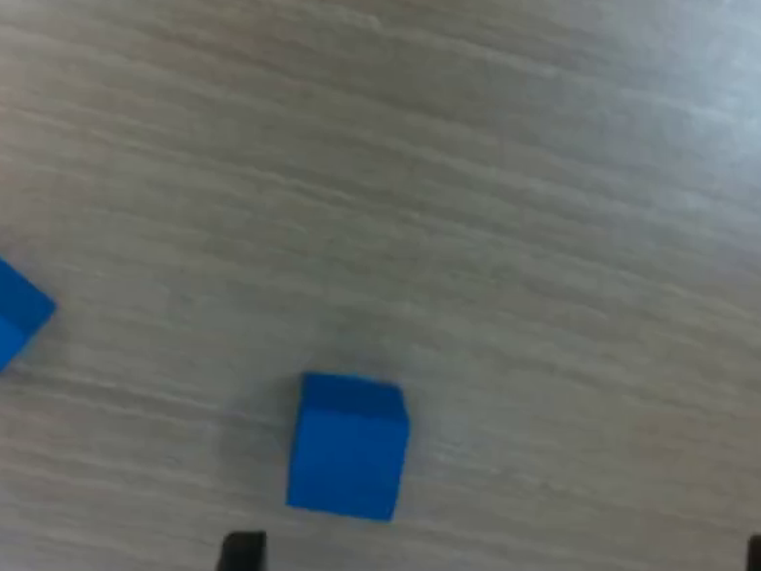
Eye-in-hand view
distance from camera to the blue cube at pixel [352, 418] (meters) = 0.189
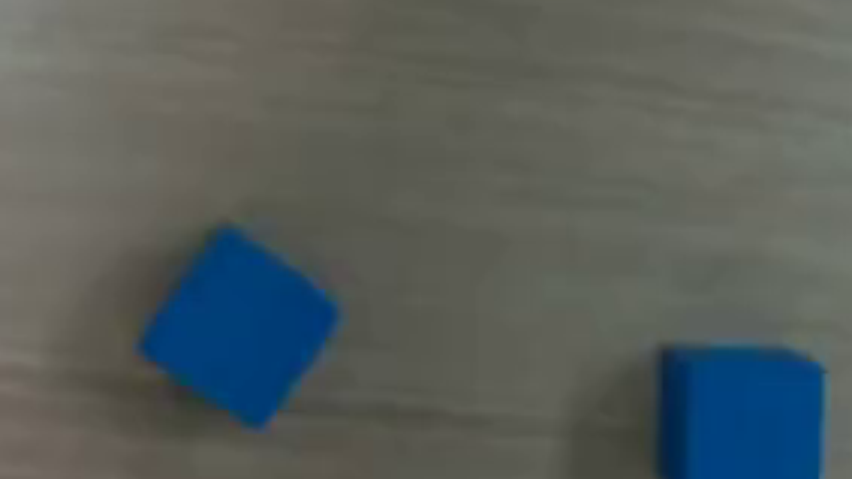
distance from camera to the blue cube at pixel [245, 323] (meters) = 0.312
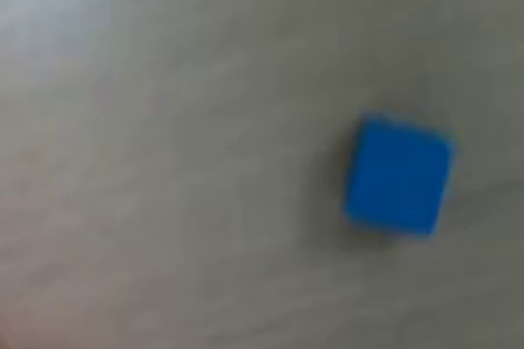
distance from camera to the blue cube at pixel [401, 160] (meters) = 0.310
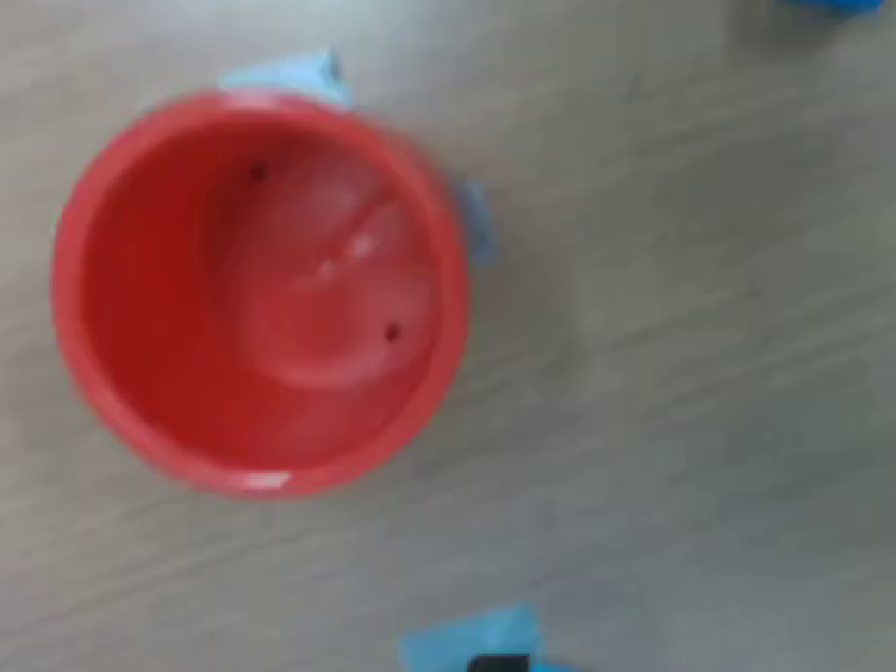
distance from camera to the red cup at pixel [261, 269] (meters) = 0.345
